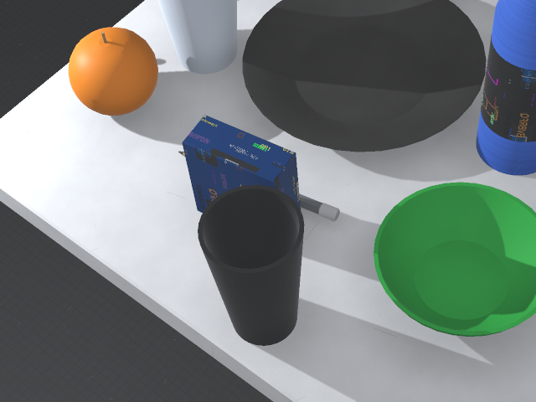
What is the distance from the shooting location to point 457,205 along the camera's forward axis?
72.0 cm

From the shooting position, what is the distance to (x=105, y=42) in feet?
2.563

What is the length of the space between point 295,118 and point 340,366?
0.214 meters

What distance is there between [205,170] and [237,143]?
1.33 inches

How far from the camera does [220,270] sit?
1.979 ft

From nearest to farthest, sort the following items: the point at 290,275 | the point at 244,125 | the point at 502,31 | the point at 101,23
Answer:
1. the point at 290,275
2. the point at 502,31
3. the point at 244,125
4. the point at 101,23

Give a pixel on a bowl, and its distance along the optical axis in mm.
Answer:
(460, 259), 713 mm

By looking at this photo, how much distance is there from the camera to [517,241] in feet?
2.315

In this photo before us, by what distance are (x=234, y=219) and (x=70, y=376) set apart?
80.3 centimetres

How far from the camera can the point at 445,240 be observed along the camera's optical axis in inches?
28.46

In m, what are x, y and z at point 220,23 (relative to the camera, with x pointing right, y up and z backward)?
(-0.038, 0.142, -0.800)

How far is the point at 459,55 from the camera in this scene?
32.18 inches

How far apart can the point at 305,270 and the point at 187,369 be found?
26.96 inches

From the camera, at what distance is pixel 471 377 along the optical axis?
66.3 centimetres

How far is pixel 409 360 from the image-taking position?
26.51 inches

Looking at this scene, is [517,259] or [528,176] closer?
[517,259]

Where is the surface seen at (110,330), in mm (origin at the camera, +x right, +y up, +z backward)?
(-224, -184, -1413)

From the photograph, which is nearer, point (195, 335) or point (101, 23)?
point (195, 335)
